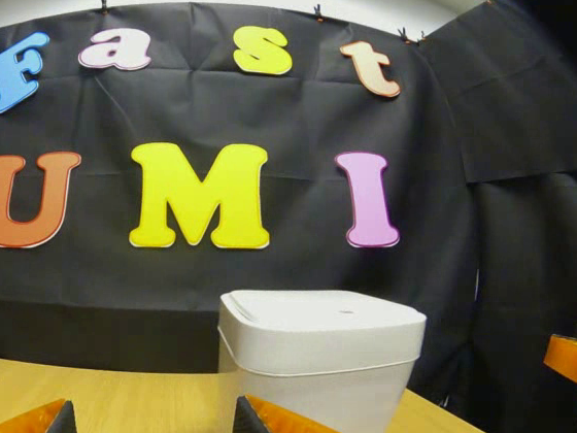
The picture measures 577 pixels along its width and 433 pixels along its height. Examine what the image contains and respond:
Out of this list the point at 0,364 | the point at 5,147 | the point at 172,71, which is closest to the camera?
the point at 0,364

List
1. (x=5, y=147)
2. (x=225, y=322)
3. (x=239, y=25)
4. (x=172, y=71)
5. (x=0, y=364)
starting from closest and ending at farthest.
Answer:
(x=225, y=322)
(x=0, y=364)
(x=5, y=147)
(x=172, y=71)
(x=239, y=25)

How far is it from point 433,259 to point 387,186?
0.254 m

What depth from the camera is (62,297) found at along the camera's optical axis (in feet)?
1.953

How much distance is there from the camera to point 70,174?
67.2 centimetres

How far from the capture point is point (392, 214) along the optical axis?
2.920 feet

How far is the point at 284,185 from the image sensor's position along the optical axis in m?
0.841

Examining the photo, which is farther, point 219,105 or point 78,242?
point 219,105

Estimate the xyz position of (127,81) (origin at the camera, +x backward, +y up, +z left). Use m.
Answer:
(-0.776, 0.447, 0.399)

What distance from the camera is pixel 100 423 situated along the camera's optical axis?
373 millimetres

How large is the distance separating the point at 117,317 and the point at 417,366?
2.697 ft

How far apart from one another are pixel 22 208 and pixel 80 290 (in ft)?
0.932

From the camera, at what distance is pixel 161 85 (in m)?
0.801

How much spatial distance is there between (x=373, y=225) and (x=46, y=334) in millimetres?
880

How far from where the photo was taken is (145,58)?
2.656 ft

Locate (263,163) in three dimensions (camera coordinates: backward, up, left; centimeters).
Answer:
(-83.9, 15.3, 5.8)

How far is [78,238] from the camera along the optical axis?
2.118ft

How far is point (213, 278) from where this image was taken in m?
0.743

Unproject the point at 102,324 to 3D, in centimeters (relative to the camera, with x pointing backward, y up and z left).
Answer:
(-61.9, -27.7, 41.2)

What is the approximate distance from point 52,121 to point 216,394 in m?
0.887

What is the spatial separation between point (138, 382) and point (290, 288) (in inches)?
17.34

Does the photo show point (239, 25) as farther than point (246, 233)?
Yes

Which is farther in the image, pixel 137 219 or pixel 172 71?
pixel 172 71
